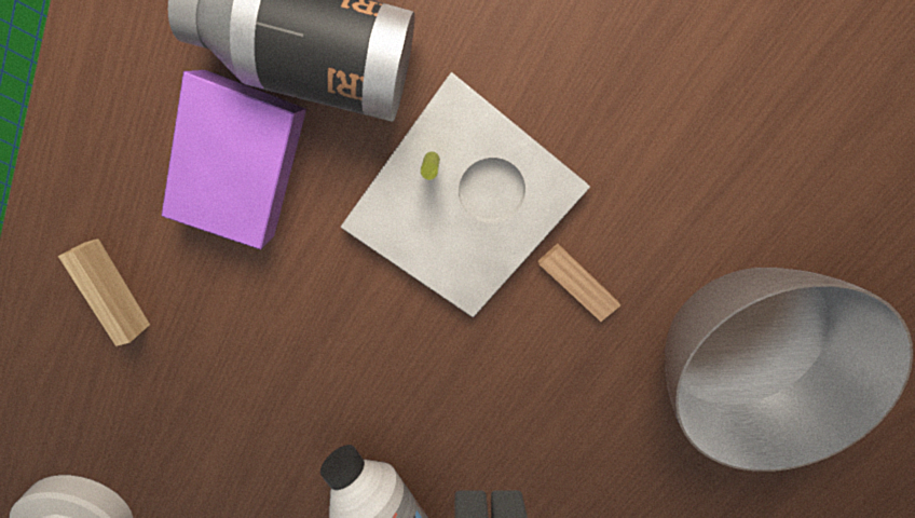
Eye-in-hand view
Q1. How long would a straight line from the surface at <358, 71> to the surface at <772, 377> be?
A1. approx. 36 centimetres

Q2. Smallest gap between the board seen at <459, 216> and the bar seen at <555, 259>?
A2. approx. 1 centimetre

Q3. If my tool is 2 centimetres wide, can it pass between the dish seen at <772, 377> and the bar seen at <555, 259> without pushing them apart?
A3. yes

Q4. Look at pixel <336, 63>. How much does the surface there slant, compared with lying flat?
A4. approx. 8°

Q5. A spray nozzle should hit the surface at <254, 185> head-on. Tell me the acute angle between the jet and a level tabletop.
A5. approx. 90°

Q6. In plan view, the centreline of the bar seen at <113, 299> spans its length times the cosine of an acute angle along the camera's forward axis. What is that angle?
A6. approx. 15°

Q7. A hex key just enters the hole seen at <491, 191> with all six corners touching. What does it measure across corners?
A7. approx. 4 centimetres

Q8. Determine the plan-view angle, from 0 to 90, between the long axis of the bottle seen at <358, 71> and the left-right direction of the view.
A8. approx. 14°

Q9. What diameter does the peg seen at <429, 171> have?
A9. approx. 1 centimetre

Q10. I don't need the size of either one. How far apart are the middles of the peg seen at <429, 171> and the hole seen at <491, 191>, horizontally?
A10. approx. 4 centimetres

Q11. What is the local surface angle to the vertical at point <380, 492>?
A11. approx. 24°

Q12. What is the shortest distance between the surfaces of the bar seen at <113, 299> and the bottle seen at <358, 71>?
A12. approx. 15 centimetres

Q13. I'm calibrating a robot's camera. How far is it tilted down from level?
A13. approx. 67°

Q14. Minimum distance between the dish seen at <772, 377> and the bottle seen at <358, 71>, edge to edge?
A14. approx. 22 centimetres

